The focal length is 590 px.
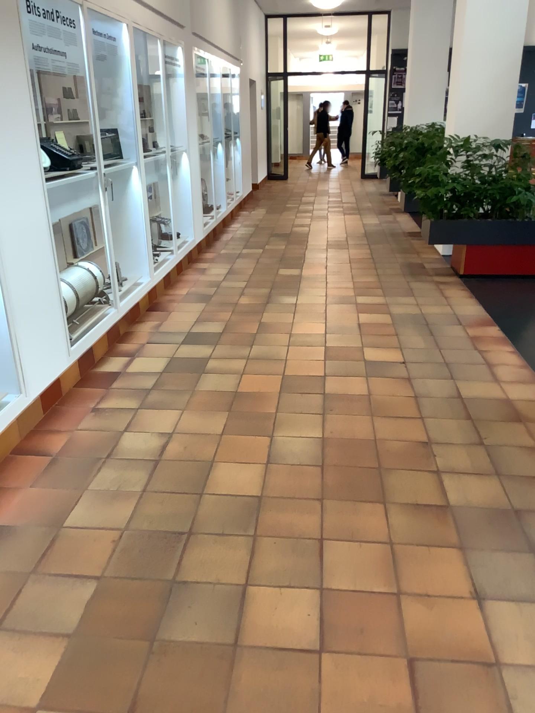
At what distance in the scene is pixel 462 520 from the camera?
228 centimetres

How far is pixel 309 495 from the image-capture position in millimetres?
2457

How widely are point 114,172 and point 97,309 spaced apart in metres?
0.94

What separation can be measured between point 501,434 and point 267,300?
2.52 m

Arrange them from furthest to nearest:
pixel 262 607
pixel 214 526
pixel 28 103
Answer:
pixel 28 103 > pixel 214 526 > pixel 262 607

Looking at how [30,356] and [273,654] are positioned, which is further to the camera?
[30,356]

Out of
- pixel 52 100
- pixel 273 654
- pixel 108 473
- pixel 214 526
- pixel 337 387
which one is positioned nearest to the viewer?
pixel 273 654

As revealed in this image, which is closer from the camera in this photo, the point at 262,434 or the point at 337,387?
the point at 262,434

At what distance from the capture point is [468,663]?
5.56 ft

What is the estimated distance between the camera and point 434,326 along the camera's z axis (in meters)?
4.35

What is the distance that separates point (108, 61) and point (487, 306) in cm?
334

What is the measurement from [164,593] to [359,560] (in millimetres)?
685

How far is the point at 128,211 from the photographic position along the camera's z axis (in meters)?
4.28

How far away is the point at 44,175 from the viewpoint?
135 inches

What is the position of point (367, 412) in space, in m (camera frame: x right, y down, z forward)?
(0.54, 0.34, 3.12)

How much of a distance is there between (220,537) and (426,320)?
2.79m

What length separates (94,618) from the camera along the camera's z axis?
1.87m

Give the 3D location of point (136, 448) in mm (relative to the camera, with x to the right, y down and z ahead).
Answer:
(-623, 479, 2832)

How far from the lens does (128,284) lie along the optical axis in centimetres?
443

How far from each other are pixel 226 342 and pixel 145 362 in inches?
23.4

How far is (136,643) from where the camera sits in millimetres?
1773

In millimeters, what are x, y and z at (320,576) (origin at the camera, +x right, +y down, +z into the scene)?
(185, 781, 2020)

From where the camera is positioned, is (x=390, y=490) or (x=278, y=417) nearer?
(x=390, y=490)
